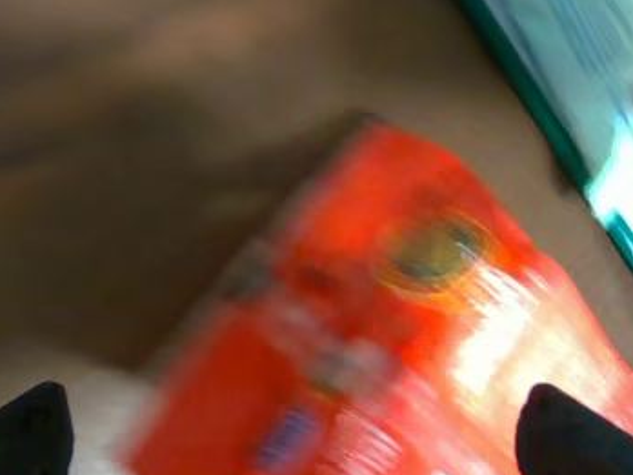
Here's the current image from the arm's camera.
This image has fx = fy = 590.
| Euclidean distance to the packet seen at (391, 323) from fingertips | 4.4 cm. |
